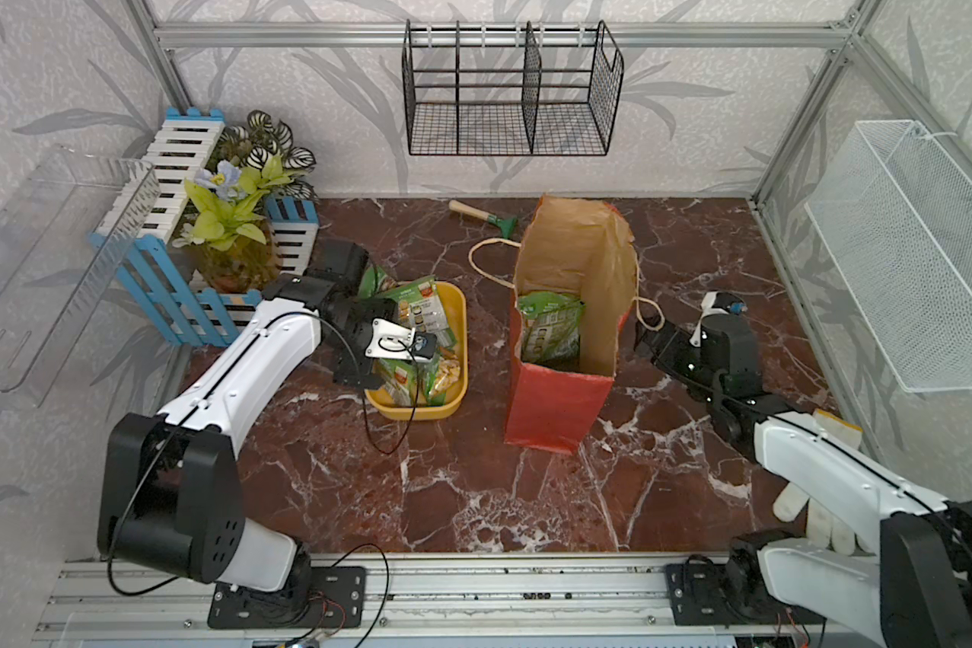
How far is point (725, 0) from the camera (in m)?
0.947
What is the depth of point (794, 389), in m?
0.948
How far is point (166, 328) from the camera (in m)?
0.969
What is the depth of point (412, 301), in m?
0.992
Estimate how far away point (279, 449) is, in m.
0.886
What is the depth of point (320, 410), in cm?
92.9
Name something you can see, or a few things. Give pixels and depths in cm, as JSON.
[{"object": "potted artificial plant", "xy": [232, 227], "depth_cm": 85.1}]
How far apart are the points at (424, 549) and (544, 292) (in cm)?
46.8
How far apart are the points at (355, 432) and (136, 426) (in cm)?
49.6
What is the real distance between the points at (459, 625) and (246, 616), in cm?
28.1
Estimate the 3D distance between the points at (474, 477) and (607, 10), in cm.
79.7
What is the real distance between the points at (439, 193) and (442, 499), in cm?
65.6
